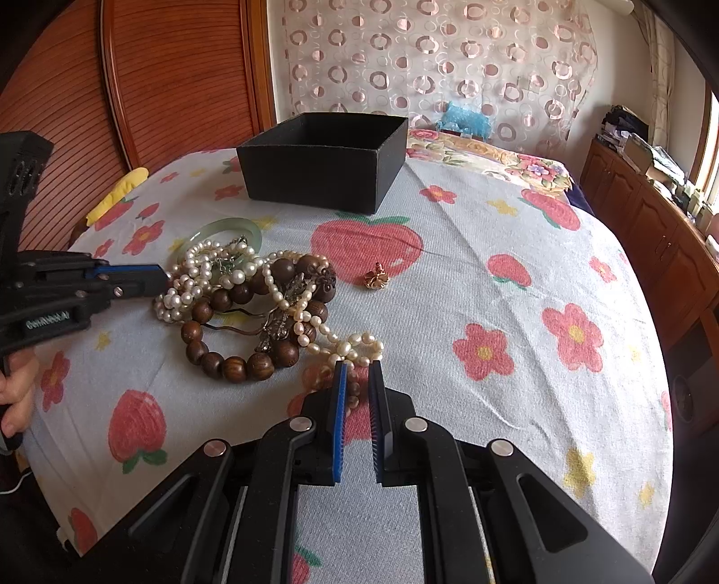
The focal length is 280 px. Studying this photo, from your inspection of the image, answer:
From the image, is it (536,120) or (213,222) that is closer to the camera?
(213,222)

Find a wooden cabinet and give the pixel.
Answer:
(652, 225)

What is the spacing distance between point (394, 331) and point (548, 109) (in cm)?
210.0

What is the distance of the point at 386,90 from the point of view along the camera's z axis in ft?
5.06

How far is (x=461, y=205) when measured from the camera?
0.750 feet

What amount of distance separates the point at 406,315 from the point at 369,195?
10.3cm

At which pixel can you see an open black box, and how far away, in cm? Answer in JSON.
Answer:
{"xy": [324, 162], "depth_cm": 18.9}

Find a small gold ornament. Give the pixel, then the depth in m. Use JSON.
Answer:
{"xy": [376, 277], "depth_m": 0.163}

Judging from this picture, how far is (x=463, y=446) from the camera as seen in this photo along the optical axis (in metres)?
0.07

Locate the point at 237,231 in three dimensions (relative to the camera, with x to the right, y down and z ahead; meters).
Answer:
(-0.099, -0.059, 0.207)

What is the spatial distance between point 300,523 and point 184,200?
324 mm

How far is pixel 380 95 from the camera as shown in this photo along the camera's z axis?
62.40 inches

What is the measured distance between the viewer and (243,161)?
0.20 m

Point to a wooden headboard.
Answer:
[135,90]

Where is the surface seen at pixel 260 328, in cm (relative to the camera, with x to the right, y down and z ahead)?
(-5.3, 1.4, 14.4)

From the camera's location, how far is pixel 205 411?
115mm

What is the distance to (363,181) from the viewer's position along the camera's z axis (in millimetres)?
192

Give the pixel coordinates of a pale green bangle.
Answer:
(229, 227)

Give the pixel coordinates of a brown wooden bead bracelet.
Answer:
(234, 364)

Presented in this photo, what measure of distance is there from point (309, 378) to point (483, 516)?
3.86 inches

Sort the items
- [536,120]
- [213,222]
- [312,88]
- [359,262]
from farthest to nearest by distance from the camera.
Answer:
[312,88], [536,120], [213,222], [359,262]

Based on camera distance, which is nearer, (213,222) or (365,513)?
(365,513)

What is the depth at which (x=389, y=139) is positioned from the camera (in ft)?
0.63
